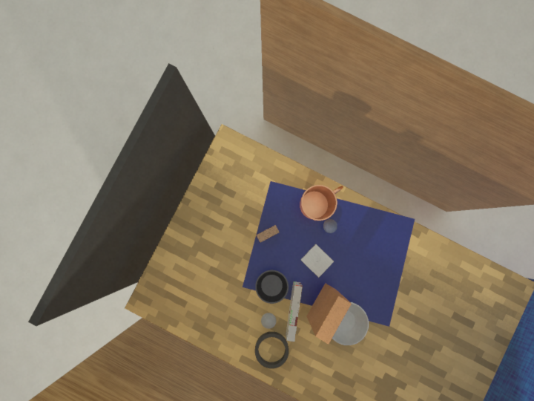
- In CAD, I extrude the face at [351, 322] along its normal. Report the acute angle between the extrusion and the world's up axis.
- 2 deg.
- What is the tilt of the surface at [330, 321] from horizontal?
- 0 deg.
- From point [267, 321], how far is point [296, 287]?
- 12.7 centimeters.
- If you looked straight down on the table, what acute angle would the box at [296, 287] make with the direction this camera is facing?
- 8 deg.
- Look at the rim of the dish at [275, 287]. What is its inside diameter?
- 8.6 centimeters.
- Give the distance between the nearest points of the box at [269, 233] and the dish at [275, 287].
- 8.1 centimeters.
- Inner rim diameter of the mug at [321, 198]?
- 8.9 centimeters.
